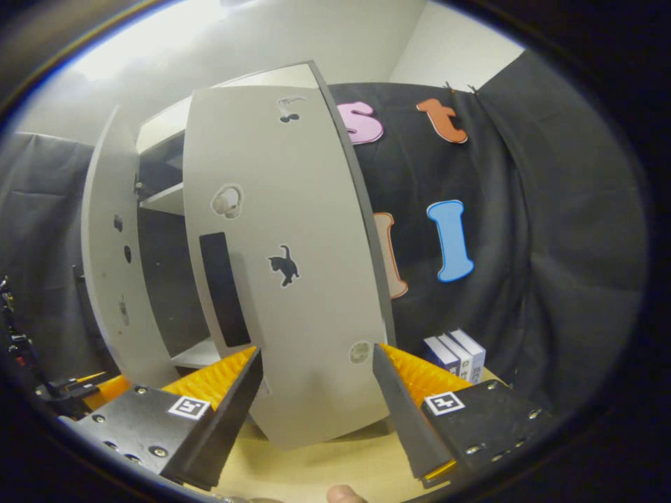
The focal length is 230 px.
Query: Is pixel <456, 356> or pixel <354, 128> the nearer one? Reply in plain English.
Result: Of pixel <456, 356> and pixel <354, 128>, the camera is closer to pixel <456, 356>.
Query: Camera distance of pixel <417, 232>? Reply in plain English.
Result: The distance from the camera to pixel <417, 232> is 73.6 centimeters.
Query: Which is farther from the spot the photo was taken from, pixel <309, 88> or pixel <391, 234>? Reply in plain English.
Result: Between pixel <309, 88> and pixel <391, 234>, the more distant from the lens is pixel <391, 234>.
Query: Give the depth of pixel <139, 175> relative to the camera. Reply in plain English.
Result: The range from the camera to pixel <139, 175> is 38.3 centimeters.
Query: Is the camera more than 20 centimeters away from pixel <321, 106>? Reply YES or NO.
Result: YES
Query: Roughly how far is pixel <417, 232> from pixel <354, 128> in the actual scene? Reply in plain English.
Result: A straight line from pixel <417, 232> to pixel <354, 128> would be 49.4 centimeters long.
